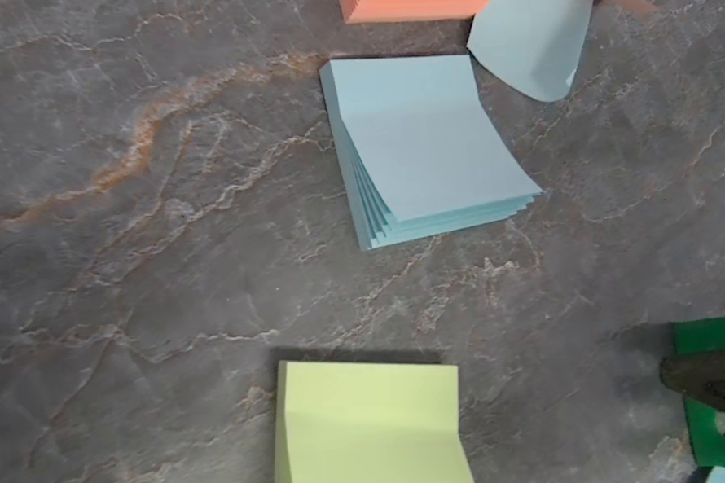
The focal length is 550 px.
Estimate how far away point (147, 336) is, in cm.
19.0
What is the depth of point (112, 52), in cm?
20.1
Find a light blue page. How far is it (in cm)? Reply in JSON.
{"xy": [439, 164], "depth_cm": 22.7}
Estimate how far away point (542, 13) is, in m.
0.302
